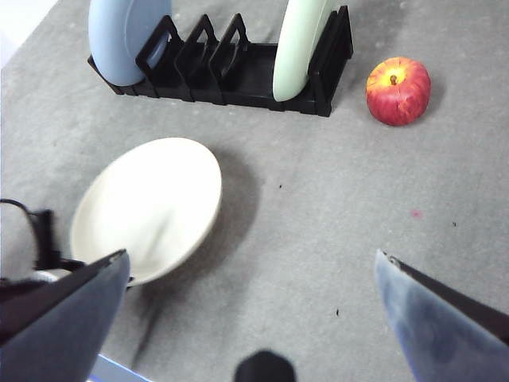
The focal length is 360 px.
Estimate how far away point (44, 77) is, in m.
0.754
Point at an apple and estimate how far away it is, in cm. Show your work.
Pixel: (398, 85)
Edges: (398, 57), (398, 125)
Size in pixels = 125 - 57 = 68 px
True size: about 7.5 cm
Depth = focal length * true size / size in pixels = 360 * 7.5 / 68 = 39.7 cm
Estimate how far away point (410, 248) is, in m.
0.366
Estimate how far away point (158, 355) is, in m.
0.395
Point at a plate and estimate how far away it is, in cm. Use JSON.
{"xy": [151, 206], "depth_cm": 47.0}
